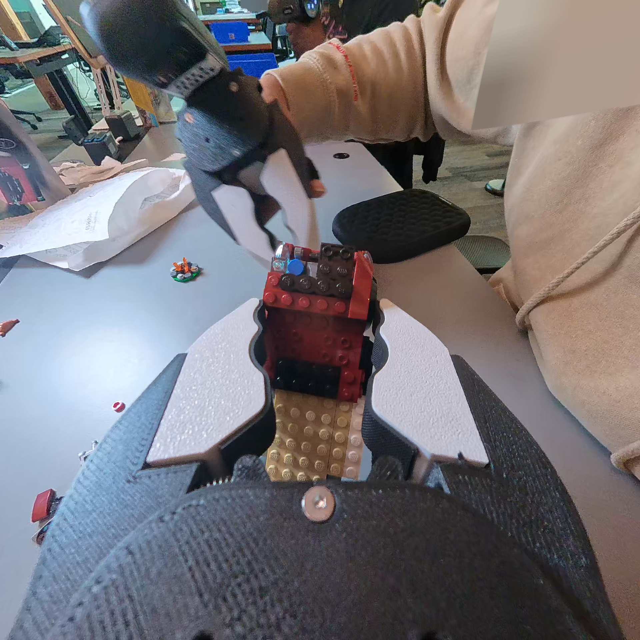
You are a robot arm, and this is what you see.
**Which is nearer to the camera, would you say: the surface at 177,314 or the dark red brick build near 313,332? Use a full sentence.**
Looking at the surface at 177,314 and the dark red brick build near 313,332, what sits nearer the lens is the dark red brick build near 313,332.

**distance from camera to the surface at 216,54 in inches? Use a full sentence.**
Looking through the camera, the surface at 216,54 is about 6.6 inches away.

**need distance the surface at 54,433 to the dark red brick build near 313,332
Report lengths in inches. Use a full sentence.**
The distance separating the surface at 54,433 and the dark red brick build near 313,332 is roughly 9.2 inches.

